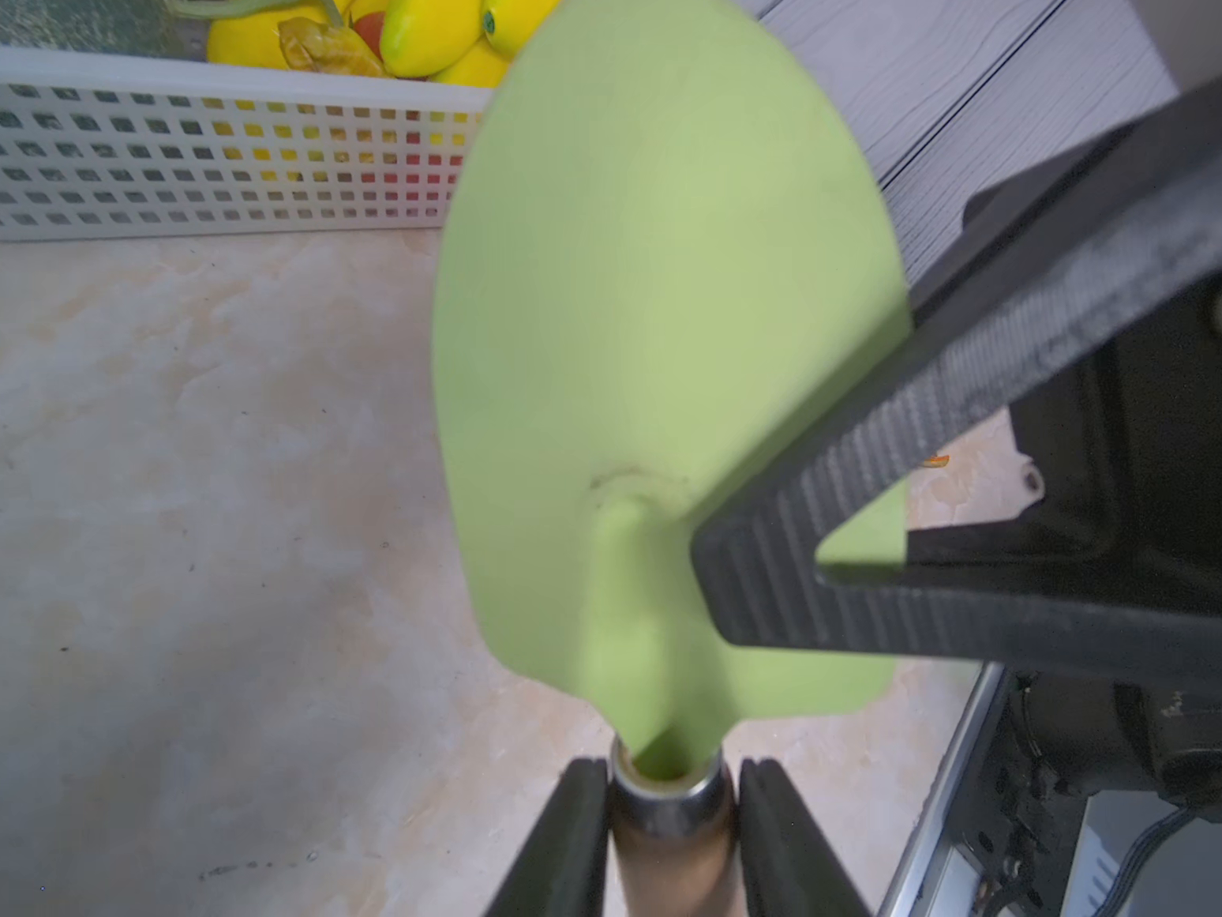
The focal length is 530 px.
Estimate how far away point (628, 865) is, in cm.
8.3
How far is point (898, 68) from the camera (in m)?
0.493
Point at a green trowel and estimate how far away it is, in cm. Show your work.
Location: (669, 287)
Edges: (433, 363), (851, 382)
Size in pixels = √((851 − 433)² + (382 − 363)²) = 418 px
Actual size ≈ 5.0 cm
Depth = focal length × actual size / size in pixels = 530 × 5.0 / 418 = 6.3 cm
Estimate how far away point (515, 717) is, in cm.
23.0
